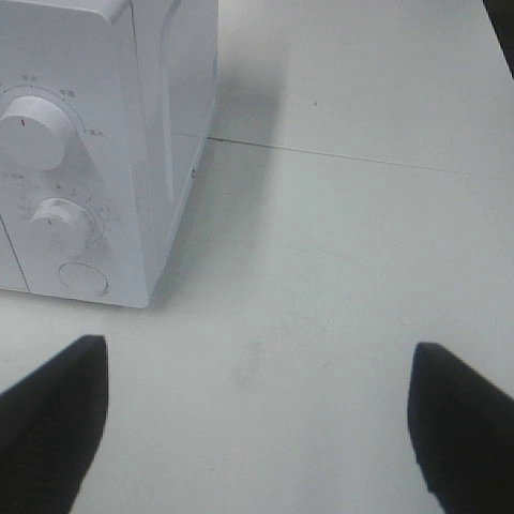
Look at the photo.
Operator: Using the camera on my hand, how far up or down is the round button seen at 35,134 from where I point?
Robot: up: 22 mm
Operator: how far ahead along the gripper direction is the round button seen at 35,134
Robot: 184 mm
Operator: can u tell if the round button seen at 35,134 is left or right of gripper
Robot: left
